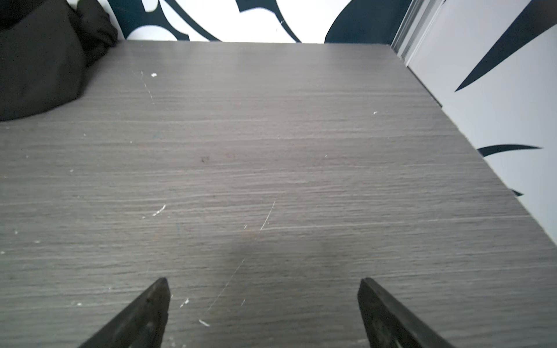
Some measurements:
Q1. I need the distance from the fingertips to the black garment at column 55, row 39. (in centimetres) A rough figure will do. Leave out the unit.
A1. 36

